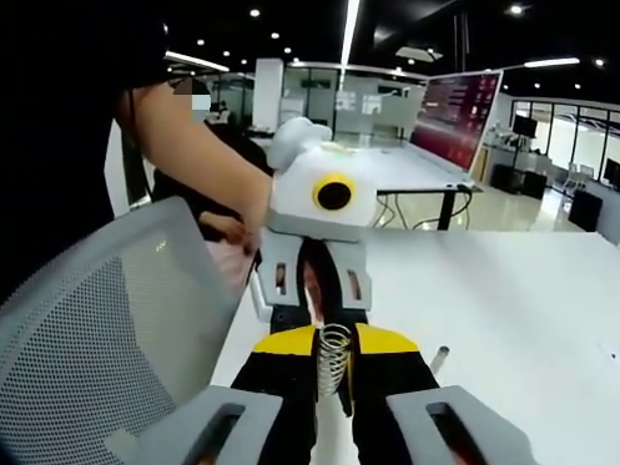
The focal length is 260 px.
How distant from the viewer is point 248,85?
4.909 meters

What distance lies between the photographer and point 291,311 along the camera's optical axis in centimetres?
15.9

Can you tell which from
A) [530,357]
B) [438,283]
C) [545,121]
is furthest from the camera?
[545,121]

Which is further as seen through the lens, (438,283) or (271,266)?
(438,283)

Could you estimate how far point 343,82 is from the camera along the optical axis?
4.707m

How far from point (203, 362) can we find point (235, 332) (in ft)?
0.199

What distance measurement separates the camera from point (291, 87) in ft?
16.242

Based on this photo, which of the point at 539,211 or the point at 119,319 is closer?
the point at 119,319

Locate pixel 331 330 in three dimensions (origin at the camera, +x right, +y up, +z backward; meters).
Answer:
(0.013, -0.062, -0.159)

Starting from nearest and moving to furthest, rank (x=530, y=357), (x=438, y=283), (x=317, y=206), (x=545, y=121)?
(x=317, y=206)
(x=530, y=357)
(x=438, y=283)
(x=545, y=121)

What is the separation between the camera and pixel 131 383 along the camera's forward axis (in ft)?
0.559

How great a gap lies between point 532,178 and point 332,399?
17.346 feet

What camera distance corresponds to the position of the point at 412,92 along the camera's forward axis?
4476 millimetres

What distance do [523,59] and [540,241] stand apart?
4.857 meters

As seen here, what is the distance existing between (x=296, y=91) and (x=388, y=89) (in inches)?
75.20

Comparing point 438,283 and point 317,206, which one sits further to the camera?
point 438,283

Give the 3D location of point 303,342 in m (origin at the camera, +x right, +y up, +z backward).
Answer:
(-0.003, -0.042, -0.095)

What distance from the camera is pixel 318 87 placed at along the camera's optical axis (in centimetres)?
484.0

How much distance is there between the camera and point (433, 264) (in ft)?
1.534

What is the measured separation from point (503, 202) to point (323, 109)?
3.838m

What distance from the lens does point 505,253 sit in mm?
496

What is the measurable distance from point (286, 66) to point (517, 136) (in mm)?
4893

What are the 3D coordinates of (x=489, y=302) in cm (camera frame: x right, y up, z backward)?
(29.3, -12.2, -35.5)
